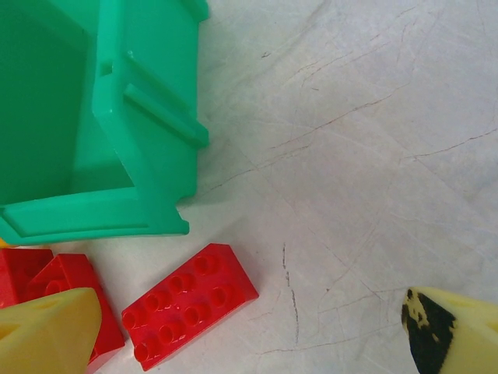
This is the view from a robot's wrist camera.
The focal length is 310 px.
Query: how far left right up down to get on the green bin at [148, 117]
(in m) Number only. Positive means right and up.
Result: [-0.045, 0.041]
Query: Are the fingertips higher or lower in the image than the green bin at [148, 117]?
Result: lower
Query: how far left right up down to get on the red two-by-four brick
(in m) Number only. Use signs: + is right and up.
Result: [-0.028, -0.040]
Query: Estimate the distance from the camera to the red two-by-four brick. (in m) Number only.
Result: 0.144
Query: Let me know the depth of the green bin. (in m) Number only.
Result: 0.134
